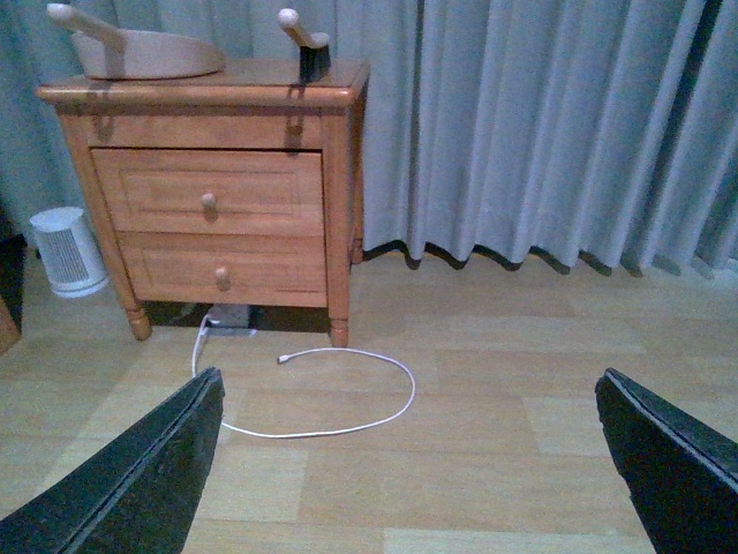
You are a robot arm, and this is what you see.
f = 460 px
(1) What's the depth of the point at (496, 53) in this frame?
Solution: Somewhere near 883 mm.
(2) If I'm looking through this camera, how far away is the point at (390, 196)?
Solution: I'd say 1079 mm.
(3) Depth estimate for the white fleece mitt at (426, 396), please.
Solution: I can't spot any white fleece mitt.
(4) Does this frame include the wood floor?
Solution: yes
